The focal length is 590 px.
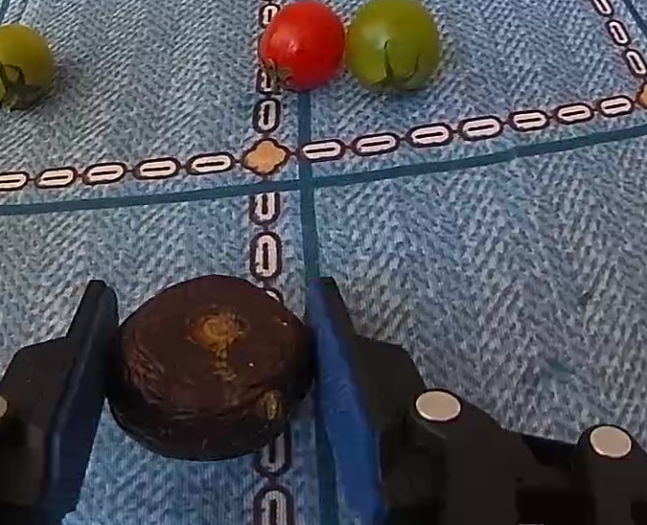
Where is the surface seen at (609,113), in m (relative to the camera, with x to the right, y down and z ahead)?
(0.089, -0.040, 0.162)

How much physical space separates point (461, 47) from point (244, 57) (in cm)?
7.2

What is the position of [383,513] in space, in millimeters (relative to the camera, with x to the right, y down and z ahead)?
(9, 33, 72)

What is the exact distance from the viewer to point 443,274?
0.468 feet

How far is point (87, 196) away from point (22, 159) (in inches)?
1.18

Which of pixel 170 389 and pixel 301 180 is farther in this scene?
pixel 301 180

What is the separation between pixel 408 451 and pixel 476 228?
0.266 ft

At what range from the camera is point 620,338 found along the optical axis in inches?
5.05

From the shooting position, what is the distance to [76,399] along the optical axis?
82mm

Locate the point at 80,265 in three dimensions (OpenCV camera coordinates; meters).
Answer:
(-0.063, 0.002, 0.145)

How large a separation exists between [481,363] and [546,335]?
0.02 metres

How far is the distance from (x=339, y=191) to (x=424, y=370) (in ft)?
0.17

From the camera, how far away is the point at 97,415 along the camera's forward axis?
0.307 feet

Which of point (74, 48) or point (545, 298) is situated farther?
point (74, 48)

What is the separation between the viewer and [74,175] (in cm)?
16.0

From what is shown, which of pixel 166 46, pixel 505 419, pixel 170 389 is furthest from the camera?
pixel 166 46

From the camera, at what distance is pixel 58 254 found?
0.15 metres

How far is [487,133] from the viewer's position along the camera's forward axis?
6.37 inches

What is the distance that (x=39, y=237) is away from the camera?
0.15 m

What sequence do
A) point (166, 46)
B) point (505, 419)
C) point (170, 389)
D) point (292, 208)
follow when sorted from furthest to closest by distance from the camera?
point (166, 46)
point (292, 208)
point (505, 419)
point (170, 389)

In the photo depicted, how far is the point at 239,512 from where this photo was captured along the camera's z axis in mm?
116

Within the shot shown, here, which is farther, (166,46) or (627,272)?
(166,46)

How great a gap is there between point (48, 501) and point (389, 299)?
9.1cm
